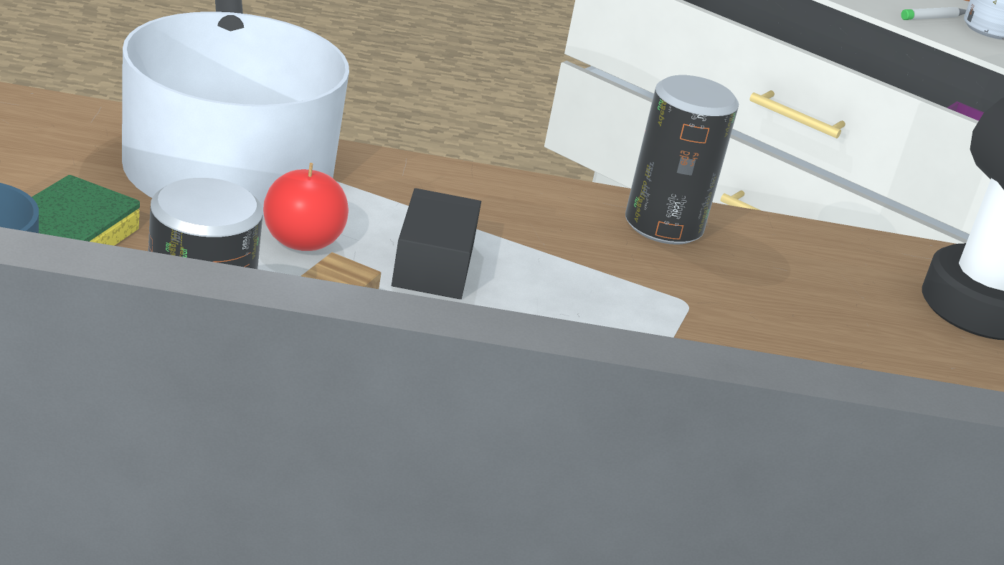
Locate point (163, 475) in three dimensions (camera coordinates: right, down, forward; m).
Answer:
(-0.108, 0.062, 0.475)

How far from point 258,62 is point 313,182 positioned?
0.659 feet

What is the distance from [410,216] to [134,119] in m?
0.220

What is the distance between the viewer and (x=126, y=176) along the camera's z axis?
44.82 inches

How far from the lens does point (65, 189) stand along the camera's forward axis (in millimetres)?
1059

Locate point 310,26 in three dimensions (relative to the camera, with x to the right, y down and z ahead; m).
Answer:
(-0.416, -0.556, 3.217)

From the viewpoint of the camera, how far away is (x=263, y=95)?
1.232 metres

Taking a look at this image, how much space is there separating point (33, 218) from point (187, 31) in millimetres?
367

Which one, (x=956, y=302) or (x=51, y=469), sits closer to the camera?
(x=51, y=469)

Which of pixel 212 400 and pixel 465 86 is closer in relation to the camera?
pixel 212 400

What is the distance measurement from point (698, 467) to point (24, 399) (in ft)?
0.693

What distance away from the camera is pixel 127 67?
109.2 centimetres

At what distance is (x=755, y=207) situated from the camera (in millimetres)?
1803

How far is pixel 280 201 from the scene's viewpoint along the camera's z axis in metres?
1.057

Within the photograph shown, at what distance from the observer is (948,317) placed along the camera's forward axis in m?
1.154

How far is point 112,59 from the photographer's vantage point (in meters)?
2.916

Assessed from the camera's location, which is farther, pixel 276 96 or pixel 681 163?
pixel 276 96

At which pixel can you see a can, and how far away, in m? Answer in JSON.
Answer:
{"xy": [680, 158], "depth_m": 1.148}
